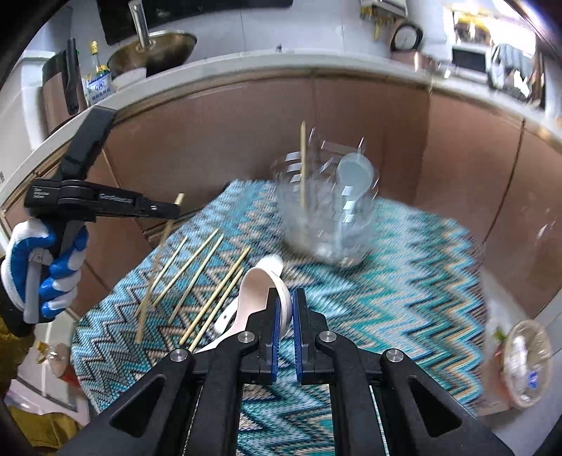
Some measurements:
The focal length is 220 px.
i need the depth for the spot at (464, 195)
686 mm.
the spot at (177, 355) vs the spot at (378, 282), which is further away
The spot at (378, 282).
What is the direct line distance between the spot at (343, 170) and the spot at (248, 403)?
296 mm.
